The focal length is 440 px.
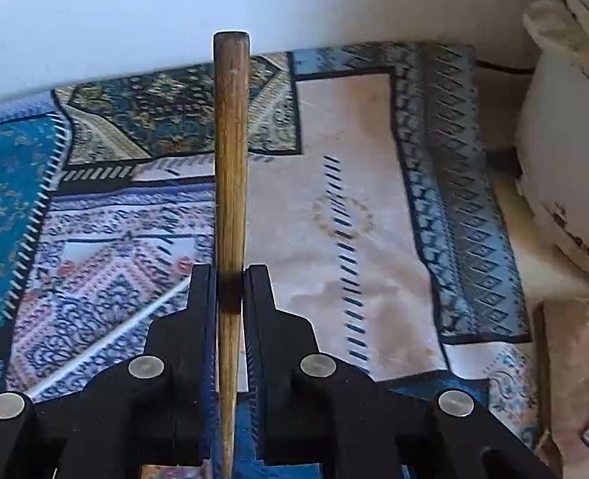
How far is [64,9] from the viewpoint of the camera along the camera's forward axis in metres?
0.32

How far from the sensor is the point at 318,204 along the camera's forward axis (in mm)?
370

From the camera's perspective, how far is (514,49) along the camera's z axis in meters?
0.38

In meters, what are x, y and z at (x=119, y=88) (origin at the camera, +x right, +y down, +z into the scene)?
(-0.166, -0.142, 0.383)

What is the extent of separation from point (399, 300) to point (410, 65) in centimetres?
21.7

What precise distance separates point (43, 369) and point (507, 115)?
461 millimetres

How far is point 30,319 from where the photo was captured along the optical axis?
1.040 feet

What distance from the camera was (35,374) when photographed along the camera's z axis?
295 millimetres

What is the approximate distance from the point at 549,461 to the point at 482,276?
0.16 metres

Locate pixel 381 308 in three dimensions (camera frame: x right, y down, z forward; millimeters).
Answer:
(65, 52, 321)

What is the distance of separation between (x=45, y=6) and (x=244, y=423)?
1.266 ft

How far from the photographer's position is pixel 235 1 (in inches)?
13.21

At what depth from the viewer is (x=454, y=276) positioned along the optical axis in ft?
1.11

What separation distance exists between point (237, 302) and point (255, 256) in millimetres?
232

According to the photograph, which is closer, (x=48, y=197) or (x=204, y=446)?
(x=204, y=446)

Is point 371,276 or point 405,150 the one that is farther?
point 405,150

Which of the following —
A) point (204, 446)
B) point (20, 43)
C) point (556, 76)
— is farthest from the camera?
point (20, 43)

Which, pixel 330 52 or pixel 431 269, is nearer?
pixel 431 269

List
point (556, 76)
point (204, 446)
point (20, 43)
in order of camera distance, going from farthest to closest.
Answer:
point (20, 43) > point (556, 76) > point (204, 446)

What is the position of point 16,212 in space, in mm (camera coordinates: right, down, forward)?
(-271, -19, 375)

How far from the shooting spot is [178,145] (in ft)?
1.37

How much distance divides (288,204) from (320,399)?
0.996 feet

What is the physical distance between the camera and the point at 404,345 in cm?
30.5
